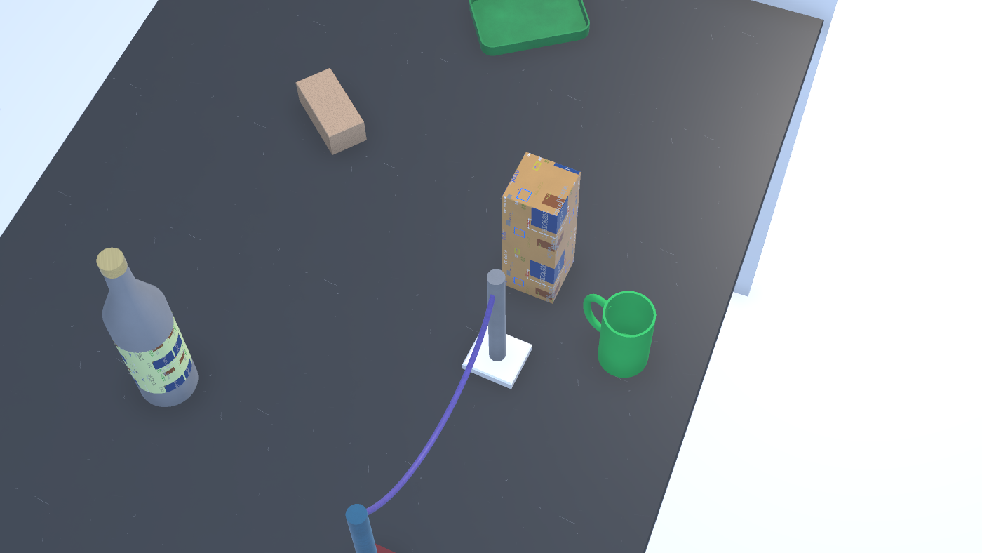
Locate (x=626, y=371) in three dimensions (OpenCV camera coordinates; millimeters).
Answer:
(174, 122, 1743)

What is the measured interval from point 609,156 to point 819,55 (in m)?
0.431

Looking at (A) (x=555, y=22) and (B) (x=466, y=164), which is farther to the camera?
(A) (x=555, y=22)

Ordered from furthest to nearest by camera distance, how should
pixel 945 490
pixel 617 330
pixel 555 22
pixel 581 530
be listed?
pixel 945 490
pixel 555 22
pixel 617 330
pixel 581 530

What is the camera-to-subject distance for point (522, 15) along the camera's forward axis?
81.47 inches

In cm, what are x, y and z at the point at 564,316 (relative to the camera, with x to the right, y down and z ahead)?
(9.7, 5.3, 180.6)

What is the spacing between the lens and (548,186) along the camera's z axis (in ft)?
5.435

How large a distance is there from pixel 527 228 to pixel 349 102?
40.0 centimetres

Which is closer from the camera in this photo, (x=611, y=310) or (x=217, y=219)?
(x=611, y=310)

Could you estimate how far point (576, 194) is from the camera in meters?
1.696

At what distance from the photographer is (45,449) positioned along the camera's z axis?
1.717 metres

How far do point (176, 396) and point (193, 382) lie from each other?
29 millimetres

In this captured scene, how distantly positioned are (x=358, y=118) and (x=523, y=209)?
380 millimetres

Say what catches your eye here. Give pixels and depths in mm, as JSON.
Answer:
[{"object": "mug", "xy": [626, 321], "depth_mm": 1757}]

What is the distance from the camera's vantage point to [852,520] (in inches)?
99.60

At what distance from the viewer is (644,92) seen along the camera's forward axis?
1.995 meters

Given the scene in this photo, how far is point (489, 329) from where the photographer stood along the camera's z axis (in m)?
1.693

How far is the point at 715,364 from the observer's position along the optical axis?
2698 millimetres
